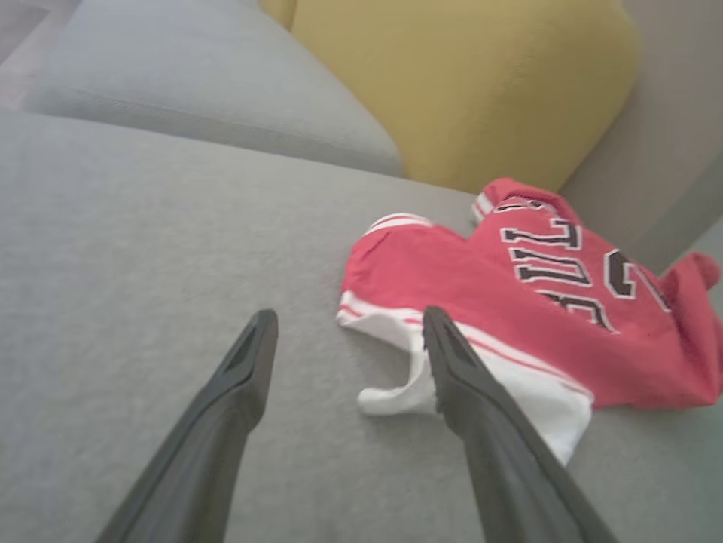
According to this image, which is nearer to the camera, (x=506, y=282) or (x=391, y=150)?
(x=506, y=282)

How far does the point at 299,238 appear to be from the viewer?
252 mm

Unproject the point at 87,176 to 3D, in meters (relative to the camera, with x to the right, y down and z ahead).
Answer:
(-0.172, -0.060, 0.224)

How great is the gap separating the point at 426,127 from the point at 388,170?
0.12 metres

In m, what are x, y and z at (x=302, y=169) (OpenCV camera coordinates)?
(-0.057, -0.099, 0.360)

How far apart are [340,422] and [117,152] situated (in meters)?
0.25

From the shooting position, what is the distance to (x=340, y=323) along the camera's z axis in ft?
0.67

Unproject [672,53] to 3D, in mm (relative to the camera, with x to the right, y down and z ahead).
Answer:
(544, -380, 649)

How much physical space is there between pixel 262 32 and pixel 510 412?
42.78 inches

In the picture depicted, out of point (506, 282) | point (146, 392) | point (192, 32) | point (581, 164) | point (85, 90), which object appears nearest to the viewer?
point (146, 392)

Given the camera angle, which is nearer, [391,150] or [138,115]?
[138,115]

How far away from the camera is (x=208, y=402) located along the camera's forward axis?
0.07m

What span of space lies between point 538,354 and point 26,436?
0.24m

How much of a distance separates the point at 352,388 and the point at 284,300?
60 millimetres

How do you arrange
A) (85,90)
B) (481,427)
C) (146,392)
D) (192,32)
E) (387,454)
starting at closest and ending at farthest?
1. (481,427)
2. (146,392)
3. (387,454)
4. (85,90)
5. (192,32)

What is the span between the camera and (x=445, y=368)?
0.08 meters

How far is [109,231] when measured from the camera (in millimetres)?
192

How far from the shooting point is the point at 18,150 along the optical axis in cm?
22.1

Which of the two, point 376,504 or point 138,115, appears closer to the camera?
point 376,504

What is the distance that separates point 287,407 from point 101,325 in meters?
0.09

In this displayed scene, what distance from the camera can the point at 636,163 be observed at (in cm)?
69.1

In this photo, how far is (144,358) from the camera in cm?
14.7

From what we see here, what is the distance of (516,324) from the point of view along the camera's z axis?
22.2cm
